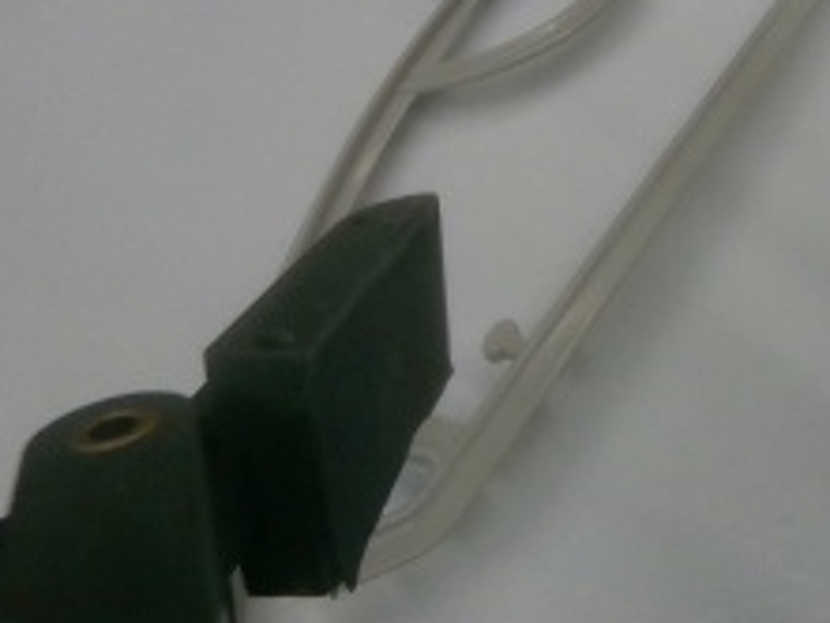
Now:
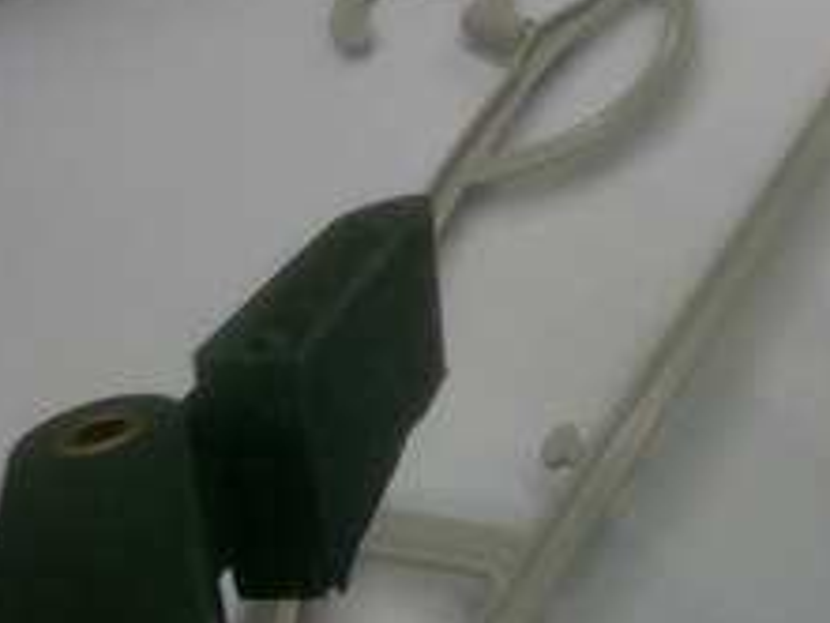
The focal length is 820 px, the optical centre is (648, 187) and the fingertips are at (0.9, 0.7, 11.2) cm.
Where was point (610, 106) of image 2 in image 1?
[563, 13]
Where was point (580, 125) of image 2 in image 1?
[532, 32]
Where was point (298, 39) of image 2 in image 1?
out of view
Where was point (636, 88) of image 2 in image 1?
out of view
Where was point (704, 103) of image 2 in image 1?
[657, 7]
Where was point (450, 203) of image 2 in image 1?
[400, 111]
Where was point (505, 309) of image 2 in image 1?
[452, 213]
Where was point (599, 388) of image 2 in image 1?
[540, 287]
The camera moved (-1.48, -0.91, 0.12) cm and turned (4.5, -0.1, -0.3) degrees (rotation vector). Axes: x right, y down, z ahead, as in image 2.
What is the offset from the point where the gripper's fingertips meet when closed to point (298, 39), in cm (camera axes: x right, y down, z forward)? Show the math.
Same point in image 1: out of view, so can't triangulate
Depth by eye ≈ 29.1 cm
Right of the camera = (x − centre x) × depth ÷ focal length = (298 − 648) × 29.1 ÷ 820 = -12.4 cm
Down from the camera = (y − centre y) × depth ÷ focal length = (39 − 187) × 29.1 ÷ 820 = -5.3 cm
From the fingertips = (right, down, depth) − fingertips = (-12.4, -5.3, 29.1) − (0.9, 0.7, 11.2) = (-13.3, -6.0, 17.9) cm
Would closing now pinch that exact spot? no
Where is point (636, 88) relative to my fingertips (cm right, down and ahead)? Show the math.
Same point in image 1: out of view, so can't triangulate
Depth by eye ≈ 25.9 cm
Right of the camera = (x − centre x) × depth ÷ focal length = (636 − 648) × 25.9 ÷ 820 = -0.4 cm
Down from the camera = (y − centre y) × depth ÷ focal length = (88 − 187) × 25.9 ÷ 820 = -3.1 cm
From the fingertips = (right, down, depth) − fingertips = (-0.4, -3.1, 25.9) − (0.9, 0.7, 11.2) = (-1.3, -3.8, 14.7) cm
Would closing now pinch that exact spot? no
